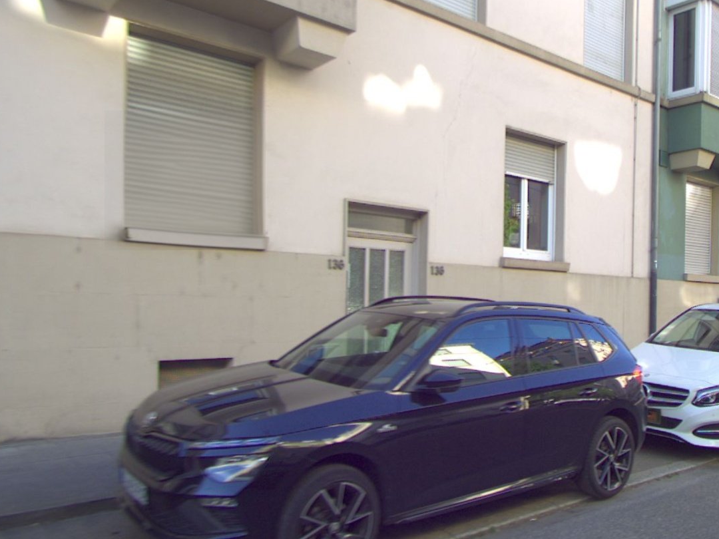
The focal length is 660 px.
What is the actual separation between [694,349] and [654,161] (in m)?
6.35

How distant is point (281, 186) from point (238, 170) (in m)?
0.52

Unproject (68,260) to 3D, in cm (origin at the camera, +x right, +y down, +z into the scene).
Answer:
(-270, -7, 661)

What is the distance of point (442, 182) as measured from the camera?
365 inches

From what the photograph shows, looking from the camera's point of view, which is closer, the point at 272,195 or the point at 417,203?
the point at 272,195

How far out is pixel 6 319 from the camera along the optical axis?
250 inches

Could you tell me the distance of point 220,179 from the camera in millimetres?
8724

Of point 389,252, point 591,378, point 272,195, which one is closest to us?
point 591,378

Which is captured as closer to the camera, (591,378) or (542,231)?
(591,378)

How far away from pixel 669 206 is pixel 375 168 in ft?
23.2

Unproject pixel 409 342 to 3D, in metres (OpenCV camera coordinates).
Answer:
(0.34, 0.47, 4.42)

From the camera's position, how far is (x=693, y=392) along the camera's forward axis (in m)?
6.26

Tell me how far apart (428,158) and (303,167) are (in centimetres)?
194

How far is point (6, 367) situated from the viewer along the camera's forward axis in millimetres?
6303

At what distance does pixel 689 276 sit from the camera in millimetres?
12802

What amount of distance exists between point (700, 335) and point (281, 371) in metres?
6.56

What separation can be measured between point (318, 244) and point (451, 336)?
13.5 feet

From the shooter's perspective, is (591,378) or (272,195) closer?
(591,378)

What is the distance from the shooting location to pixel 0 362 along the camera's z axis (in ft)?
20.6

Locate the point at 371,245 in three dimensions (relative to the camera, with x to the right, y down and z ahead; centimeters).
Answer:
(18, -30, 885)

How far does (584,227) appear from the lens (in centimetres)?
1104

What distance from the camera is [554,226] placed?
35.7 ft

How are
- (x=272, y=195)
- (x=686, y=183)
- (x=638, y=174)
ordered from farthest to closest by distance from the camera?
(x=686, y=183)
(x=638, y=174)
(x=272, y=195)
